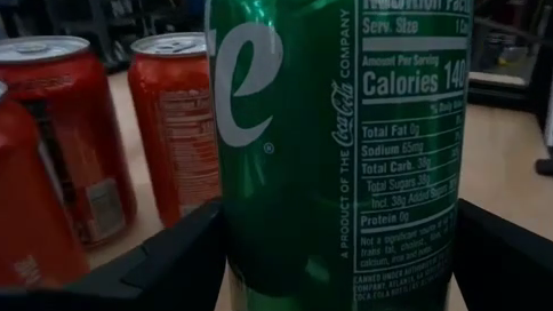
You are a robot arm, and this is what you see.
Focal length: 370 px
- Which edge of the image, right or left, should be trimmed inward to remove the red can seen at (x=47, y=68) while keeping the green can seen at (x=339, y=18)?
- left
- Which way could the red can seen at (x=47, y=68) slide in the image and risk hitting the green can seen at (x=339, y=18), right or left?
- right
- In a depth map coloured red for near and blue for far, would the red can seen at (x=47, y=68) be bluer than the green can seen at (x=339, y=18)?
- yes
